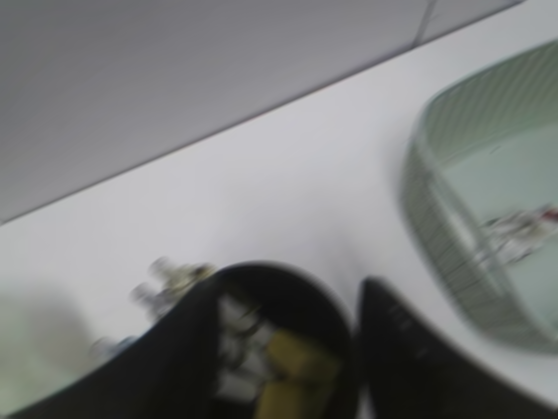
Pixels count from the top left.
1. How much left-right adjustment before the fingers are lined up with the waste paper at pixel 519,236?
right by 15.3 centimeters
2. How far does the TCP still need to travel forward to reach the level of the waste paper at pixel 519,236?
15.2 centimeters
